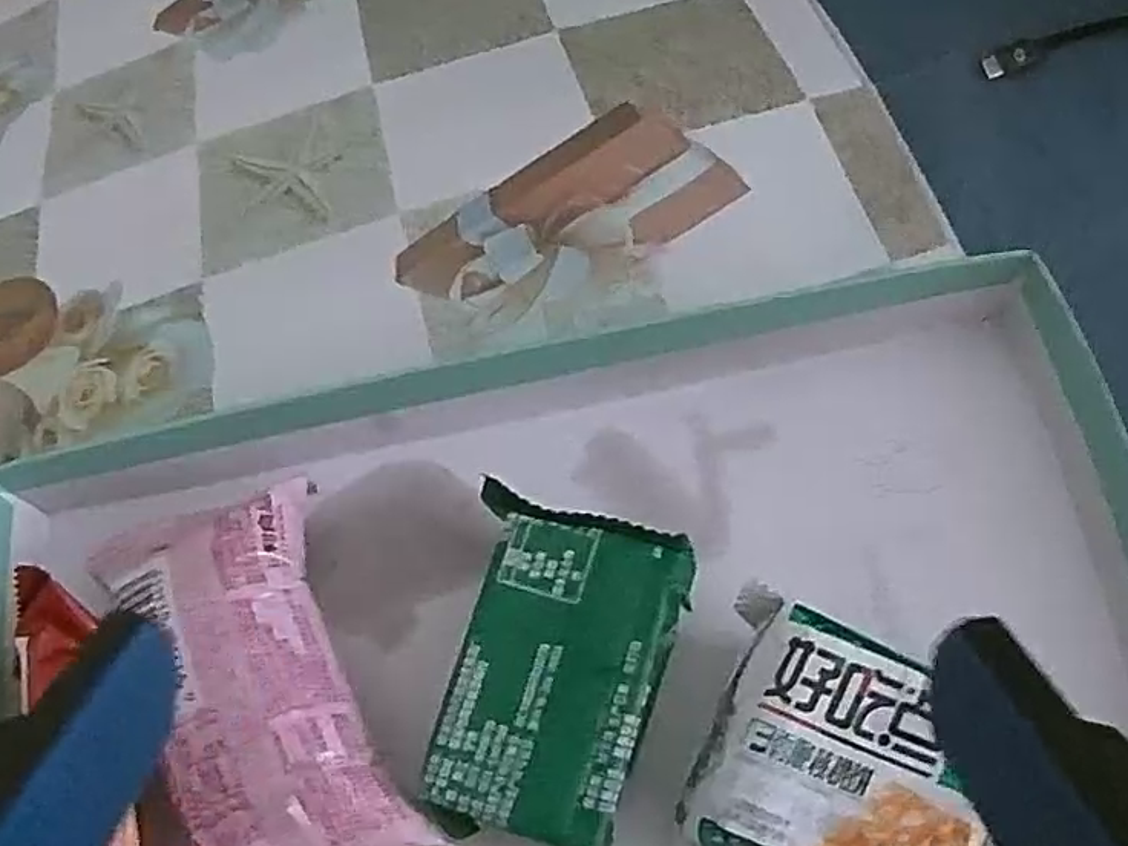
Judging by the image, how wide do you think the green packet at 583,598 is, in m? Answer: About 0.042 meters
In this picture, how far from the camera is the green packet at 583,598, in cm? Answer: About 19.7 centimeters
